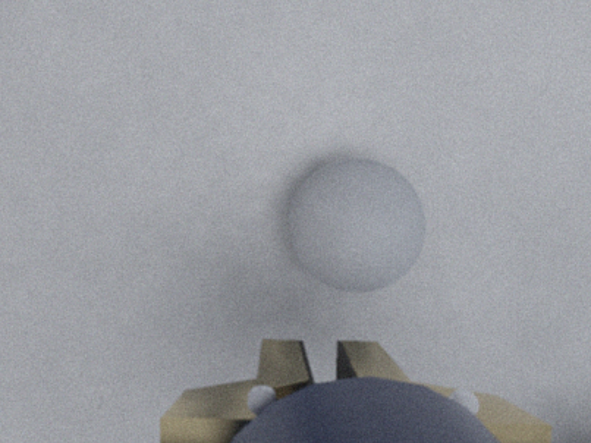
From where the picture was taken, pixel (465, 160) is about 0.220 meters away.
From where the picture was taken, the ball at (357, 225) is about 0.179 meters away.
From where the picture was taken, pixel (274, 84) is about 0.212 meters away.
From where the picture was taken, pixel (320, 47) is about 0.211 meters away.
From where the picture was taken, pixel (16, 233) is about 0.215 meters away.
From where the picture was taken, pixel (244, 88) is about 0.211 meters away.
